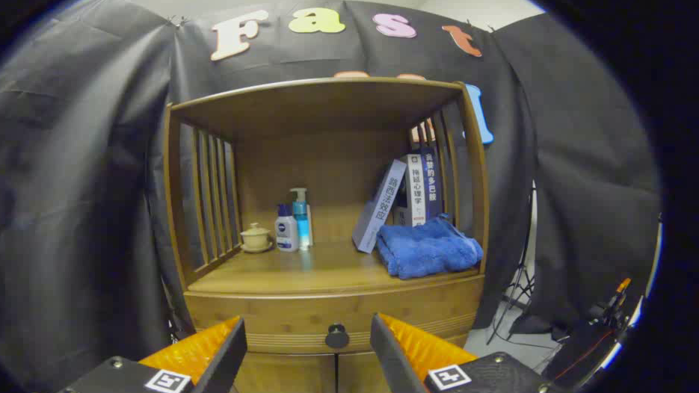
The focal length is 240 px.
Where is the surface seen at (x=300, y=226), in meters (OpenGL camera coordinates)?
(-0.127, -0.089, -0.621)

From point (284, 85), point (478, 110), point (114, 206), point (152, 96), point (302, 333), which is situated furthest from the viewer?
point (478, 110)

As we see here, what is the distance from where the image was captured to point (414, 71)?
83.9cm

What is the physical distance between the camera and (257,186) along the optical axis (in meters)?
0.680

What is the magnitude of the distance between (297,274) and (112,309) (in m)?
0.608

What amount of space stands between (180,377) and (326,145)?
2.329 ft

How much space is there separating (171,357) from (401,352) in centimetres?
10.5

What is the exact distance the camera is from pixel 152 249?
0.586 m

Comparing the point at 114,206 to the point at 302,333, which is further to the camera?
the point at 114,206

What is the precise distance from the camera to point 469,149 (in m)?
0.406

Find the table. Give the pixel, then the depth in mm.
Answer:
(304, 270), 442 mm

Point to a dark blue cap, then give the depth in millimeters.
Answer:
[283,211], 600 millimeters

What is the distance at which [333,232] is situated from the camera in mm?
701

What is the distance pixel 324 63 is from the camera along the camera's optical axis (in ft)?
2.563

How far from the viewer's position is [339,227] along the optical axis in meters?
0.703

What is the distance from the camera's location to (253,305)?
0.325 metres

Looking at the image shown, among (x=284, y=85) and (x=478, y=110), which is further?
(x=478, y=110)

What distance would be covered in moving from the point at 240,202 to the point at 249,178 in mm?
86

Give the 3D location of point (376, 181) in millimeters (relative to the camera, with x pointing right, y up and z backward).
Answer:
(80, 53, -722)

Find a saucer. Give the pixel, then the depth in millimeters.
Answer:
[256, 251], 583 millimeters
